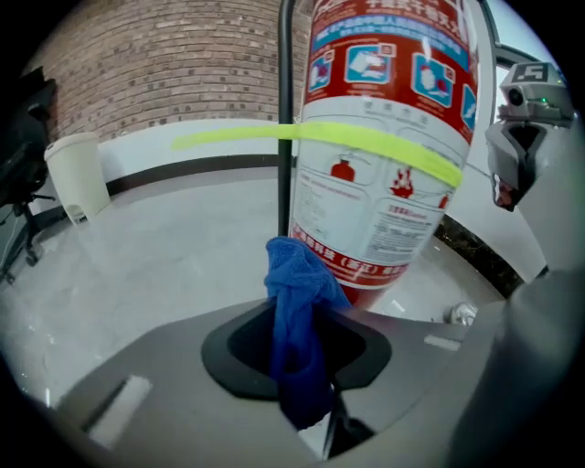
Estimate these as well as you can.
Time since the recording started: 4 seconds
please estimate depth for point (192, 279)
Report lengths in centimeters. A rough figure will do. Answer: 20
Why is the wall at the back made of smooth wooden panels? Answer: The wall at the back isn't wooden panels; it has a brick pattern.
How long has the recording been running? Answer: The recording has been running for 4 seconds.
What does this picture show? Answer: A wrist or gripper camera view shows a blue cloth at the gripper, a large red and white printed cylinder with a yellow-green strip around it, and a room with a shiny pale floor and a brick-patterned wall.
What's the distance from my viewpoint to the cloth seen at (297, 312)? Report lengths in centimeters. A rough figure will do. Answer: 9
For this image, determine the depth of point (260, 181). Report lengths in centimeters. A rough figure will do. Answer: 65
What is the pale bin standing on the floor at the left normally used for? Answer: It is normally used for holding rubbish.
